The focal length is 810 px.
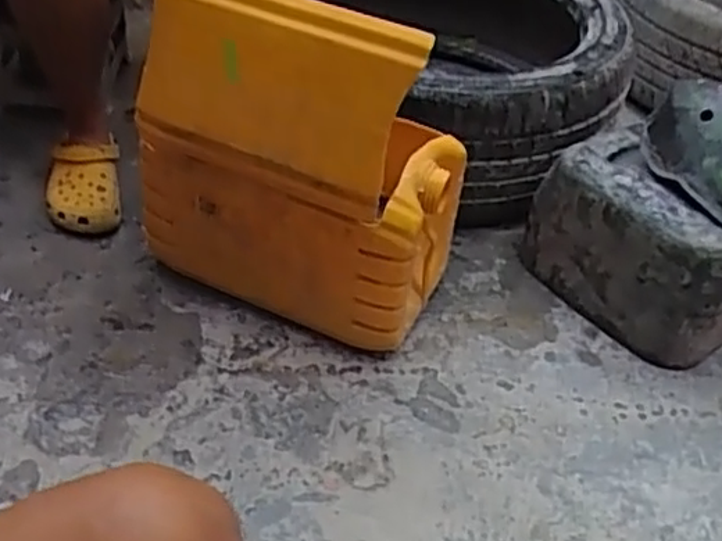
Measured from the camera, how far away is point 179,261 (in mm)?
1126

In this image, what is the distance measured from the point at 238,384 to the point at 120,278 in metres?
0.28

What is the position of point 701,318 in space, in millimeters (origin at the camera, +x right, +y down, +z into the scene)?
(445, 62, 1074)

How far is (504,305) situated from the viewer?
1.21m

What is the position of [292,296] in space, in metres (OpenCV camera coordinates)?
(-0.091, 0.034, 1.071)

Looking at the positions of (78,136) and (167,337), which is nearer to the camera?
(167,337)

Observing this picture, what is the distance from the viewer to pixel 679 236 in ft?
3.47

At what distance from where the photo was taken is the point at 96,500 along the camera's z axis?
0.41 m

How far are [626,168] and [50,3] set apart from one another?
84.2 centimetres

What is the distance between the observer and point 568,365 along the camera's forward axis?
1.12 metres

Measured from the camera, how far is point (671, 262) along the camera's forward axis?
1052 mm

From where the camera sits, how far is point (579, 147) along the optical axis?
46.72 inches

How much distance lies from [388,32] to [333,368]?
451 millimetres

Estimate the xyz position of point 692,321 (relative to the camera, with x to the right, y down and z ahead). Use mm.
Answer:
(434, 66, 1080)

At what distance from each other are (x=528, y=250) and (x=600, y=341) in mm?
178

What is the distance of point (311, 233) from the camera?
3.240 ft

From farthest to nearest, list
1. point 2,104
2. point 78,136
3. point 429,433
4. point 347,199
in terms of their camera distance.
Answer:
1. point 2,104
2. point 78,136
3. point 429,433
4. point 347,199

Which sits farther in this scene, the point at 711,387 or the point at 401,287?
the point at 711,387

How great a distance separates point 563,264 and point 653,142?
0.21 metres

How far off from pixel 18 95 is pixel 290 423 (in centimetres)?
86.1

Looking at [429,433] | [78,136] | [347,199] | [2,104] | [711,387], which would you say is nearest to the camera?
[347,199]

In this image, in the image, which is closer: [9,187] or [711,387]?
[711,387]

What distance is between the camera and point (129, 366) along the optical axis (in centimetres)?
104.6
